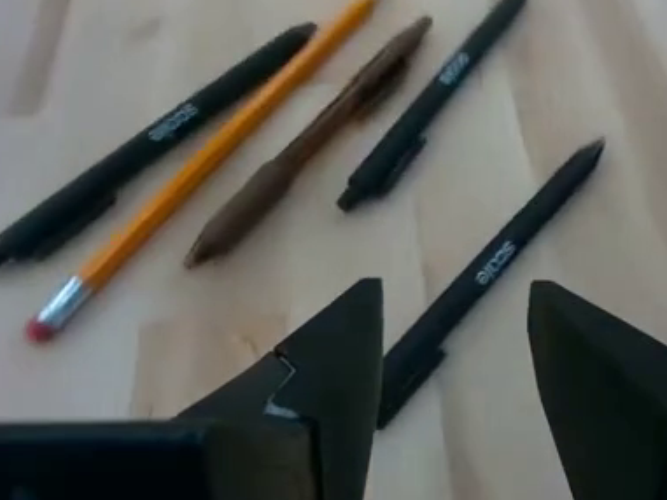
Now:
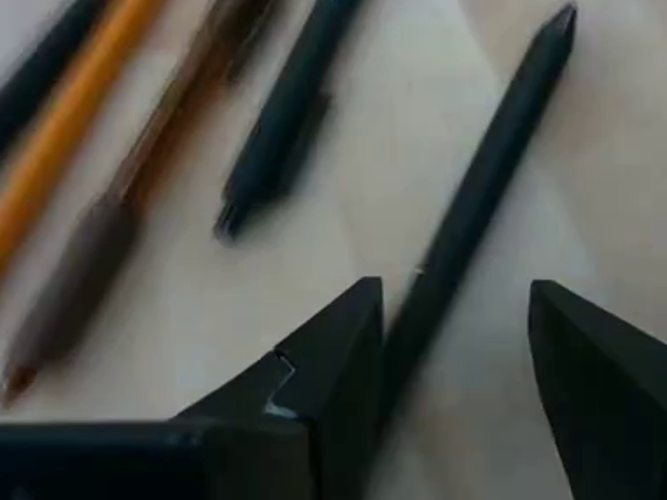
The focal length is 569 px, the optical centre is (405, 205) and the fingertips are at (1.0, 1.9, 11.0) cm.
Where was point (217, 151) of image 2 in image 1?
[347, 156]
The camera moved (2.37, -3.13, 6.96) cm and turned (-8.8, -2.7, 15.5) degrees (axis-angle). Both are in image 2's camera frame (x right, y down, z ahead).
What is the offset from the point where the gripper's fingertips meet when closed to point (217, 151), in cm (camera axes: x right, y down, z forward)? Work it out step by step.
Match in image 1: (347, 156)
Lens distortion: small
Without the rotation = (347, 156) rotated by (8.8, 2.7, -15.5) degrees = (350, 82)
Parallax in x = 350 − 217 = 133 px
Pixels from centre = 350 − 405 = -55 px
Depth = (focal length × move right − pixels from centre × move ahead) / parallax = (569 × 2.37 − (-55) × 6.96) / 133 = (1348.53 − (-382.8)) / 133 = 1731.33 / 133 = 13.0 cm
Right of the camera = (x − centre x) × depth / focal length = (217 − 405) × 13.0 / 569 = -4.3 cm
Down from the camera = (y − centre y) × depth / focal length = (151 − 205) × 13.0 / 569 = -1.2 cm
From the fingertips = (right, down, depth) − fingertips = (-4.3, -1.2, 13.0) − (1.0, 1.9, 11.0) = (-5.3, -3.1, 2.0) cm
Between the fingers? no
